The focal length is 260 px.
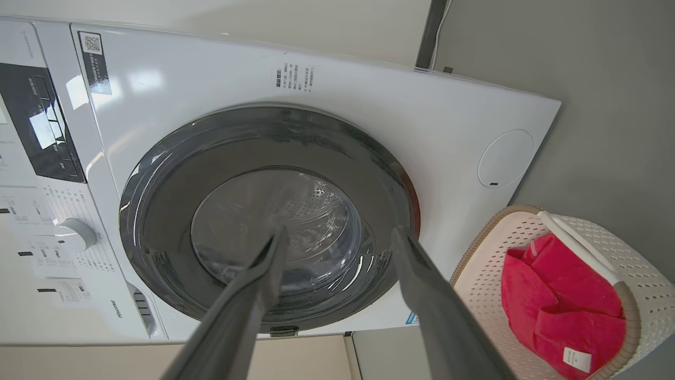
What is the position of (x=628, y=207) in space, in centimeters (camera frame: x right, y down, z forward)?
(42.9, -0.4, 36.1)

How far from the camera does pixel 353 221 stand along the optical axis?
1.653 feet

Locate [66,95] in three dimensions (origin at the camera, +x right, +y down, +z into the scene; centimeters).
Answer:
(-37.4, -15.8, 33.7)

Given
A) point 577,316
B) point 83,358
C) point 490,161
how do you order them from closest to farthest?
point 577,316, point 490,161, point 83,358

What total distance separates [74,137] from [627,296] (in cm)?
71.8

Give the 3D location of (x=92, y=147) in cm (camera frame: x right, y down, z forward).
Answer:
(-37.0, -9.4, 37.6)

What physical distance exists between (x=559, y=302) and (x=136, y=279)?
761mm

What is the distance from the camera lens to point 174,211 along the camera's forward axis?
1.334 ft

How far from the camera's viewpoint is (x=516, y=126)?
1.573ft

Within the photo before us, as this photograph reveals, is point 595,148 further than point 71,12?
No

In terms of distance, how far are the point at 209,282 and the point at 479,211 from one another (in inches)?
23.32

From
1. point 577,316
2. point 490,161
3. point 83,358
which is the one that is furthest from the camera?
point 83,358

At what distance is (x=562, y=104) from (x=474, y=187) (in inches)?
8.28

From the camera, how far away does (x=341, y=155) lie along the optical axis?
1.326 feet

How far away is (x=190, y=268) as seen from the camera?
1.590 ft

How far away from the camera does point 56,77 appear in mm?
325

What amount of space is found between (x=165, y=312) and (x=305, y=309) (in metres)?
0.32

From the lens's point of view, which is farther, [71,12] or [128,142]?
[71,12]

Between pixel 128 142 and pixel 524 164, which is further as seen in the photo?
pixel 524 164

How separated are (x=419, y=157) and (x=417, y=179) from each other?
44mm

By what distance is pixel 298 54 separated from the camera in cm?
35.4

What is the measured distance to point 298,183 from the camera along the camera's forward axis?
0.46 m

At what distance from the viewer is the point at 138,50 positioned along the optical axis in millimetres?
323
